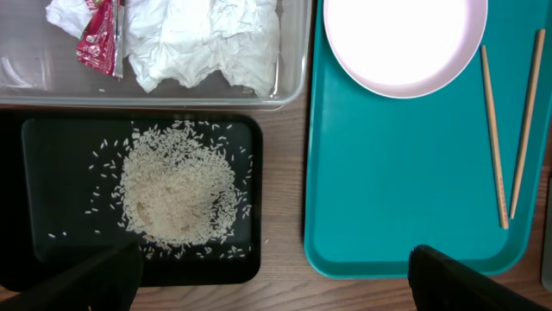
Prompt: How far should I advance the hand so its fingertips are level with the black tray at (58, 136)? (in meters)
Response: 0.21 m

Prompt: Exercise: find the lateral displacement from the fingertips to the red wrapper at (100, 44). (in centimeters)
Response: 16 cm left

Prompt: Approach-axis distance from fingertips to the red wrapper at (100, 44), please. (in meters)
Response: 0.20 m

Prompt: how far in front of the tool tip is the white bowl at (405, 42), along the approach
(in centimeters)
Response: 28 cm

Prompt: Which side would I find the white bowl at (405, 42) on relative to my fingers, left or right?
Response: Right

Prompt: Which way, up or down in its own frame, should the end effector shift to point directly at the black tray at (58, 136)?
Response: Down

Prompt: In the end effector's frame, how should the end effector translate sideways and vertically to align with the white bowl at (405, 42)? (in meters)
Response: 0.15 m right and 0.05 m up

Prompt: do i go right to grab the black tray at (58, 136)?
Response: No

